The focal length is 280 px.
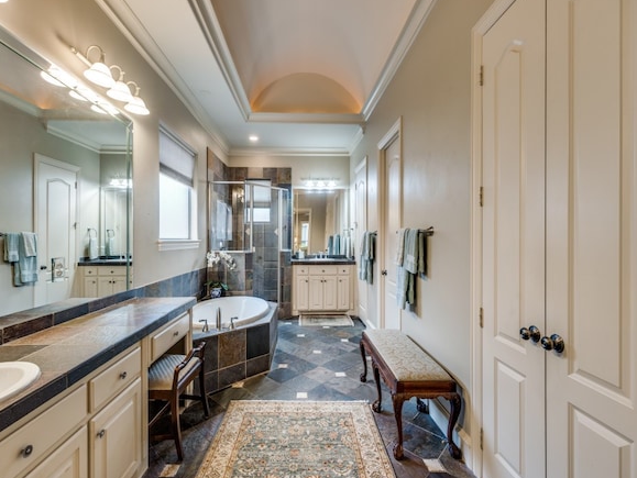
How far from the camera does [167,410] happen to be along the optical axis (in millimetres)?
1971

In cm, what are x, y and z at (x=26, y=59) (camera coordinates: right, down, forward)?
(-137, -84, 124)

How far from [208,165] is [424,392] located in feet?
11.3

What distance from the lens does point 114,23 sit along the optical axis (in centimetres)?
180

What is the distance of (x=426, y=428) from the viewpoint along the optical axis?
192cm

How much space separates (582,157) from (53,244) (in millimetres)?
2365

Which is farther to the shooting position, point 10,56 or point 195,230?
point 195,230

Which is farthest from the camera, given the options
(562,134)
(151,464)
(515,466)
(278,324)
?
(278,324)

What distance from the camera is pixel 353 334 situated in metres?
3.69

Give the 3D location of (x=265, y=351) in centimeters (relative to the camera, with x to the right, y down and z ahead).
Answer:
(-52, 108, 264)

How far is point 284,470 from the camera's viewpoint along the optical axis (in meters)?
1.53

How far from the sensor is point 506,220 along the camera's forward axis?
133cm

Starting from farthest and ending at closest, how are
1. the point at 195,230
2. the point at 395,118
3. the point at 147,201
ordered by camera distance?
the point at 195,230 → the point at 395,118 → the point at 147,201

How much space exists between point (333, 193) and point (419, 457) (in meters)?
3.83

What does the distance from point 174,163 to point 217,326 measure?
5.58 ft

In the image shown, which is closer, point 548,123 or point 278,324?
point 548,123

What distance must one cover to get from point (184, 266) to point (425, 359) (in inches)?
97.8

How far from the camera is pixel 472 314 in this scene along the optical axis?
1.55 m

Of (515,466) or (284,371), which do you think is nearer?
(515,466)

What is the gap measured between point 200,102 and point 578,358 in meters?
3.62

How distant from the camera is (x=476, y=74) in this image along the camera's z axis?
149cm

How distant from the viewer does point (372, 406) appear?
7.04 ft

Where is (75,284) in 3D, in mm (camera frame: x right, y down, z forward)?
(-1405, 260, 1533)
